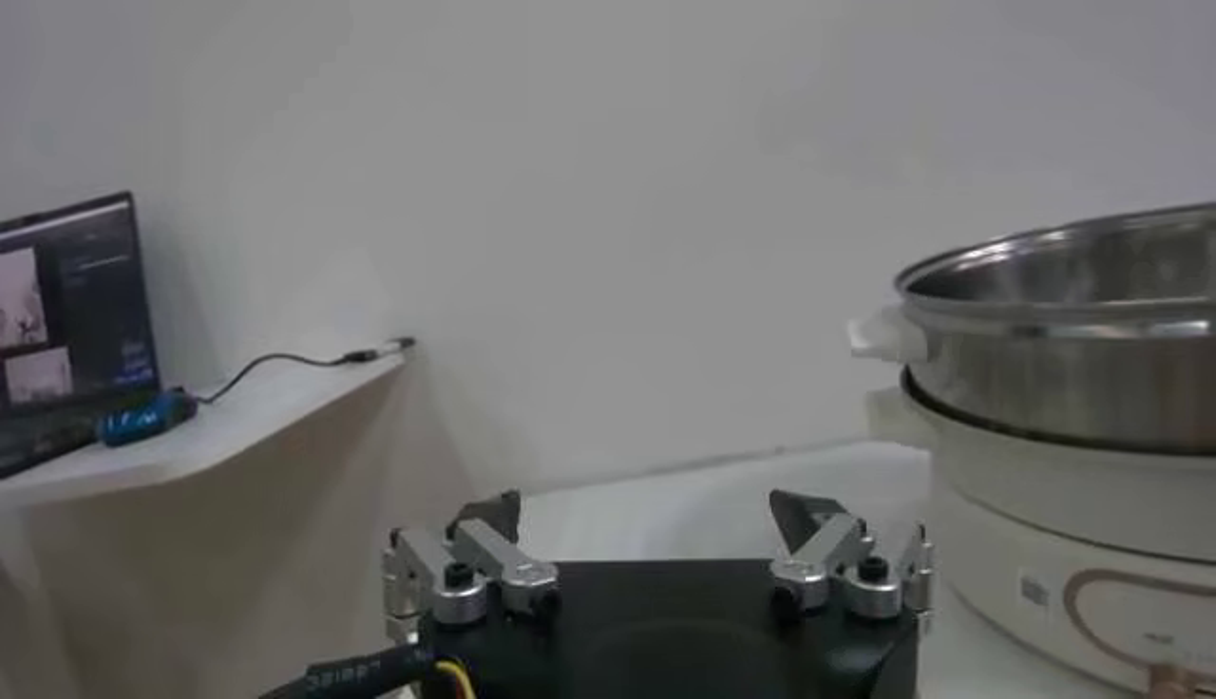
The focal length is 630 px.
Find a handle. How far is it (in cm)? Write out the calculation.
Location: (884, 335)
Opposite edges: (850, 335), (924, 335)
Size in the image = 924 - 850 = 74 px
Real size: about 4.7 cm
Depth = focal length * real size / size in the image = 630 * 4.7 / 74 = 40.0 cm
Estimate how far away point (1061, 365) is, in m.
0.30
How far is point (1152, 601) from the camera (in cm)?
30.1
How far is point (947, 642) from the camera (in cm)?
38.9
